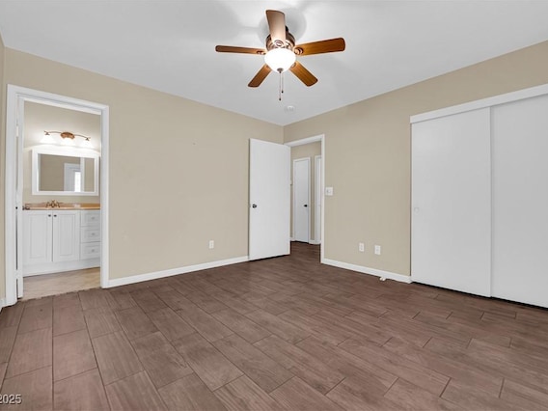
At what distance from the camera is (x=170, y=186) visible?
3483 millimetres

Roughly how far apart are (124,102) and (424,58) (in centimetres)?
344

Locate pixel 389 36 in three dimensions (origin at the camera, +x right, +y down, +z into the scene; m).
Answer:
(1.03, -1.51, 2.24)

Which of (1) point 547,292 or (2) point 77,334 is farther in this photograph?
(1) point 547,292

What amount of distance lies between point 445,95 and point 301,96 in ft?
5.69

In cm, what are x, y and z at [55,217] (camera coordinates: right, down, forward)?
(-319, 18, 372)

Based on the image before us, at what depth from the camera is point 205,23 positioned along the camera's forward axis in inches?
82.7

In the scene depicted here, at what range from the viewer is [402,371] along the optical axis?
152 centimetres

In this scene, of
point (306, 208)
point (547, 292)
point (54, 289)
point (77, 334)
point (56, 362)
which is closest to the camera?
point (56, 362)

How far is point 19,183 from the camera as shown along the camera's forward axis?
103 inches

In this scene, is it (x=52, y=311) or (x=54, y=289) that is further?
(x=54, y=289)

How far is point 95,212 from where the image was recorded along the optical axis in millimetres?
4056

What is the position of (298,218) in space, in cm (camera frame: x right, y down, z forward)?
(64, 33, 647)

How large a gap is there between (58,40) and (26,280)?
2.97 metres

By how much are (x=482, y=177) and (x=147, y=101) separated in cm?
404

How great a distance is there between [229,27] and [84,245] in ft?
12.4

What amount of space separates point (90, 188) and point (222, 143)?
253cm

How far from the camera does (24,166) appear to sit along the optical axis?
395 cm

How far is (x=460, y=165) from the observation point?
281cm

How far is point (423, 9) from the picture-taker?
75.8 inches

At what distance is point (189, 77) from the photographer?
3010mm

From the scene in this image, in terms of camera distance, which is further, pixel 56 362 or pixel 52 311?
pixel 52 311

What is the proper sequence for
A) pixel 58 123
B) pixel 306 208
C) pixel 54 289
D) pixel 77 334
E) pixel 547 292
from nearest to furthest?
pixel 77 334 < pixel 547 292 < pixel 54 289 < pixel 58 123 < pixel 306 208
